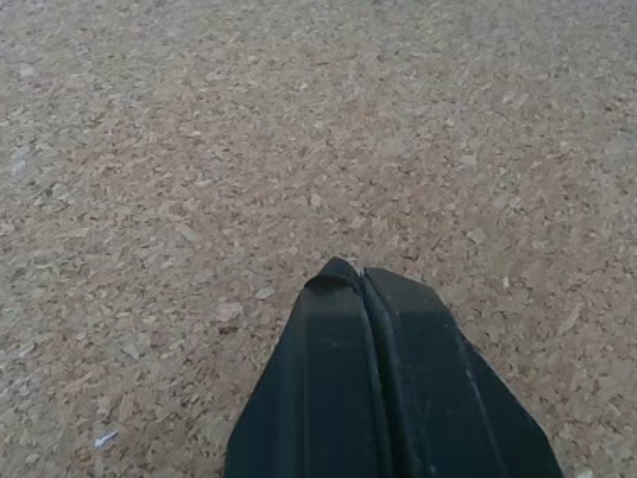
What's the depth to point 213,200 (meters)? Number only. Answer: 0.127
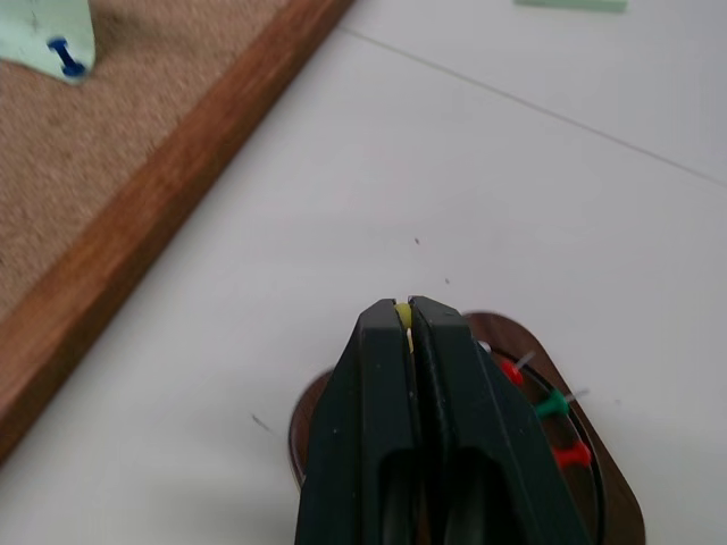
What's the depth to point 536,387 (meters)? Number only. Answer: 0.144
